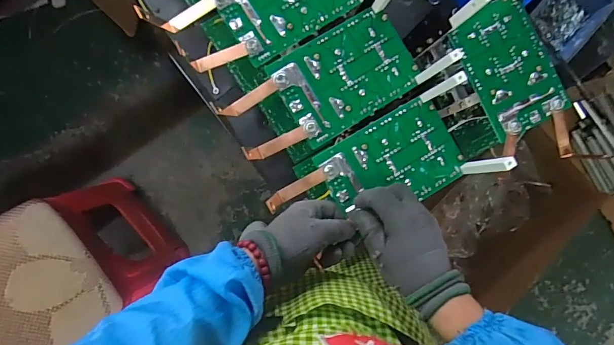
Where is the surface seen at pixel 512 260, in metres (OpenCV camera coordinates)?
(0.577, 0.246, 1.107)

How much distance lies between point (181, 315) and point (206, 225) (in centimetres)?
96.6

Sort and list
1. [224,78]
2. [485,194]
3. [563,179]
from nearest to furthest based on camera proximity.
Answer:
[224,78]
[563,179]
[485,194]

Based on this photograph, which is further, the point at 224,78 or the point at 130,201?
the point at 130,201

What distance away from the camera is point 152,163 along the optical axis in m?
1.235

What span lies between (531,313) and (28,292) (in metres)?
1.487

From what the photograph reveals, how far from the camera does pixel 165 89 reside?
131.5cm

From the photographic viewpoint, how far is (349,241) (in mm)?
448

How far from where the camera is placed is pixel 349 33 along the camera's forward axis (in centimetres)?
47.6

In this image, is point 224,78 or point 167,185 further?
point 167,185

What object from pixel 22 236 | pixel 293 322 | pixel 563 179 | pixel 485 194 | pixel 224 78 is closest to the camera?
pixel 293 322

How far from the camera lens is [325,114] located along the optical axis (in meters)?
0.466

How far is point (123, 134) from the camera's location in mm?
1282

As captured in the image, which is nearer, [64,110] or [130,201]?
[130,201]

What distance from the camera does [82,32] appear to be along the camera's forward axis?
120.9cm

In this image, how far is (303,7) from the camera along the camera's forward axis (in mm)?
470

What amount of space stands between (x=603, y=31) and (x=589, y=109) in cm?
89.3

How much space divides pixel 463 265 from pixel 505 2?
889 mm

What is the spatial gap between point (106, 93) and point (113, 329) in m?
1.111

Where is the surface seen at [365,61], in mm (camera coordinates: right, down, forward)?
(71, -135, 477)

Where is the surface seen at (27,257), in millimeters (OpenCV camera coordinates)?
(-531, 162, 742)

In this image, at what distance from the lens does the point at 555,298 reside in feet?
4.687

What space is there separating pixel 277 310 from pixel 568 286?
1.437m
